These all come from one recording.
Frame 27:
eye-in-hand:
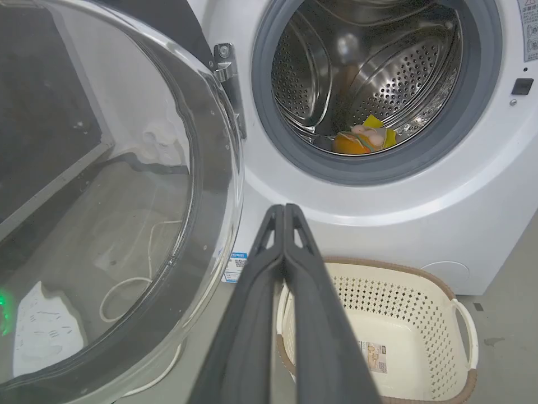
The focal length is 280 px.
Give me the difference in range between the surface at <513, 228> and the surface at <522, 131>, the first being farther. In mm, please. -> My estimate is 88 millimetres.
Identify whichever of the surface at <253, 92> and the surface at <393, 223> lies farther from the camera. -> I think the surface at <393, 223>.
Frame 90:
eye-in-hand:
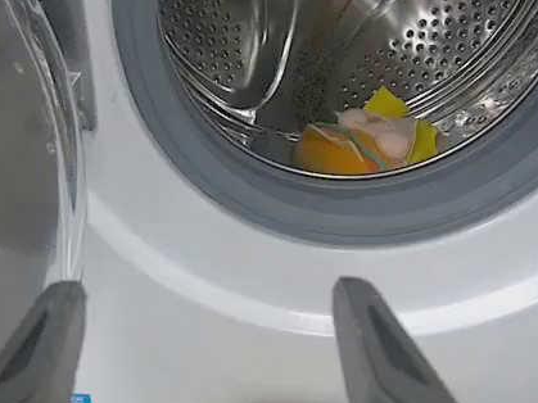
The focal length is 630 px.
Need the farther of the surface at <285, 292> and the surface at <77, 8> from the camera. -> The farther one is the surface at <285, 292>.
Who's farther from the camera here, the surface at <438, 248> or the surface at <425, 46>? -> The farther one is the surface at <425, 46>.
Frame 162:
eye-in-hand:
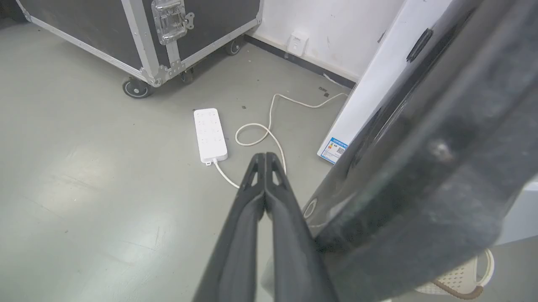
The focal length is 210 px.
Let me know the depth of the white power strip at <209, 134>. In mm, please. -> The white power strip at <209, 134> sits about 767 millimetres away.
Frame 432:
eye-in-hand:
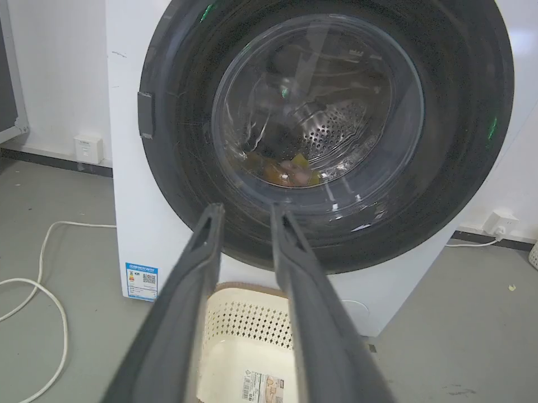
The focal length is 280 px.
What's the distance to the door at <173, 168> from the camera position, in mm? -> The camera is 410 millimetres from the door at <173, 168>.
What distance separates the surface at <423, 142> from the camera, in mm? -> That's 404 millimetres.
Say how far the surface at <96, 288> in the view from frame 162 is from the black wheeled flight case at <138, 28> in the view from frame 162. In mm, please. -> About 679 millimetres apart.
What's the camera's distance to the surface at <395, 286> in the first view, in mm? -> That's 550 millimetres.
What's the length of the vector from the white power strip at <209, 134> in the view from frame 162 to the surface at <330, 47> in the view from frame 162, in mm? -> That's roughly 759 millimetres.
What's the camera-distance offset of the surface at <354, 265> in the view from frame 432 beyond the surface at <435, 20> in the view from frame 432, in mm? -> Roughly 177 millimetres.
